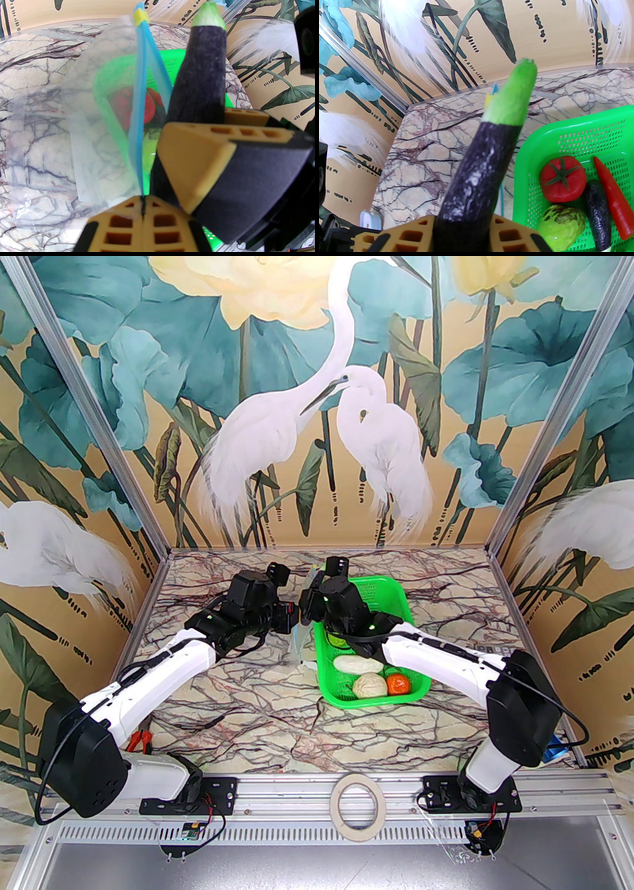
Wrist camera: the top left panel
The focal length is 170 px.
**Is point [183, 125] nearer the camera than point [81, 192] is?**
yep

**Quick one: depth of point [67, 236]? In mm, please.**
203 mm

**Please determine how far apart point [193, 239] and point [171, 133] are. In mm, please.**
49 mm

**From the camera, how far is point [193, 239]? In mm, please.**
48 mm

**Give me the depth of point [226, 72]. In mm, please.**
553 mm

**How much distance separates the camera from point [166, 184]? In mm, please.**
92 mm

